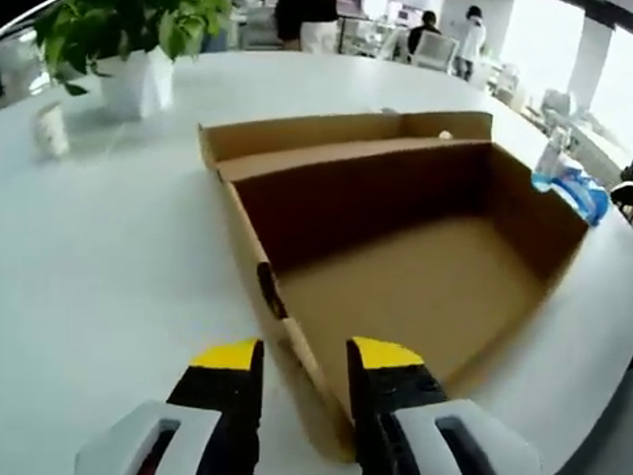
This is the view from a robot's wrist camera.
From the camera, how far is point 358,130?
34.8 cm
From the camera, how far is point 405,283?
22.5 cm
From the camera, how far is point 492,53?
350.7 cm
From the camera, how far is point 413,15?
275.0 cm
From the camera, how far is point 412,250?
25.1 cm
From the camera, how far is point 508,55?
331.2 cm
